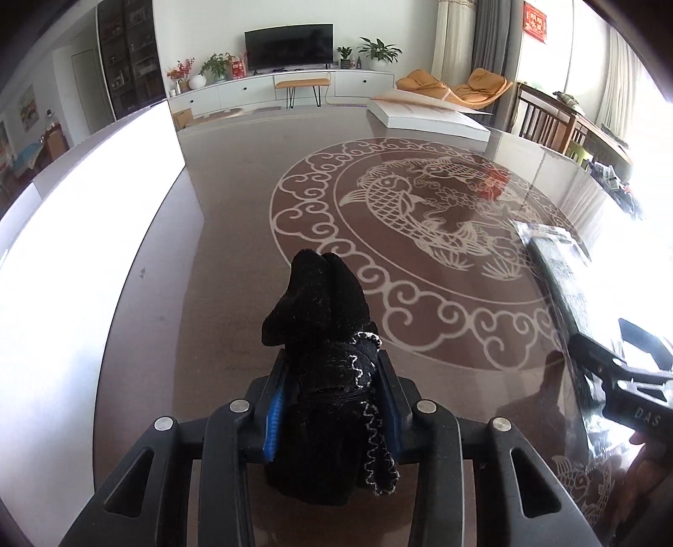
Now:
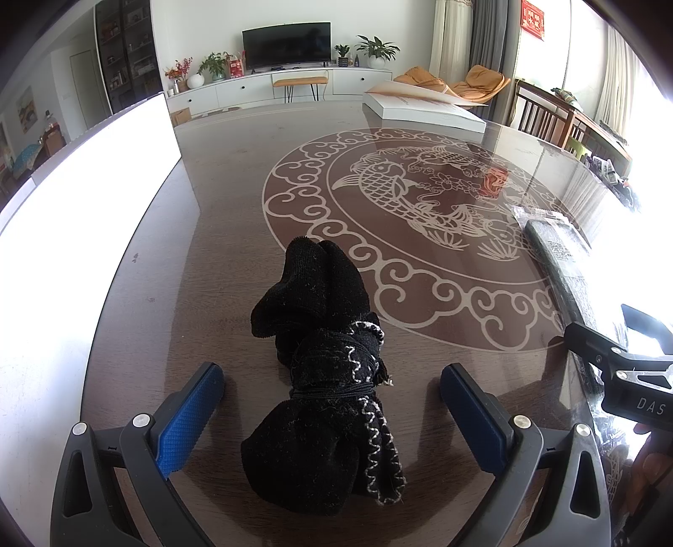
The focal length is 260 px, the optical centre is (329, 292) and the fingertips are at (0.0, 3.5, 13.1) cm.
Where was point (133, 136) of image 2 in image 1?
[137, 148]
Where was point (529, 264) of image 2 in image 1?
[531, 282]
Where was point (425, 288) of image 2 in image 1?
[431, 311]
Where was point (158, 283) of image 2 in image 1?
[167, 301]
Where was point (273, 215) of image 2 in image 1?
[281, 232]
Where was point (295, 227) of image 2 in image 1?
[304, 246]
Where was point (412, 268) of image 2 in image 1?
[418, 290]
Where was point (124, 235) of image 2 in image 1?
[131, 249]
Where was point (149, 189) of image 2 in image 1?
[156, 200]
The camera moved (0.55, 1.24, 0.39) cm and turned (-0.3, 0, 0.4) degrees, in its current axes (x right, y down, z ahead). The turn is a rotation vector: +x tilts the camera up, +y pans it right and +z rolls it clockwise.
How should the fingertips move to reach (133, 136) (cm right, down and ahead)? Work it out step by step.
Same point in image 1: (137, 148)
Lens distortion: too large to triangulate
Depth ≈ 16.1 cm
Right of the camera ≈ -18.9 cm
Down from the camera ≈ -15.0 cm
From the fingertips = (right, down, depth) - fingertips = (-18.9, -15.0, 16.1) - (0.0, 3.5, 13.1) = (-18.9, -18.5, 3.0) cm
Between the fingers? no
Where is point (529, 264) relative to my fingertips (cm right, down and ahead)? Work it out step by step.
Same point in image 1: (531, 282)
Lens distortion: too large to triangulate
Depth ≈ 16.0 cm
Right of the camera ≈ 15.8 cm
Down from the camera ≈ -2.2 cm
From the fingertips = (right, down, depth) - fingertips = (15.8, -2.2, 16.0) - (0.0, 3.5, 13.1) = (15.8, -5.7, 2.9) cm
Between the fingers? no
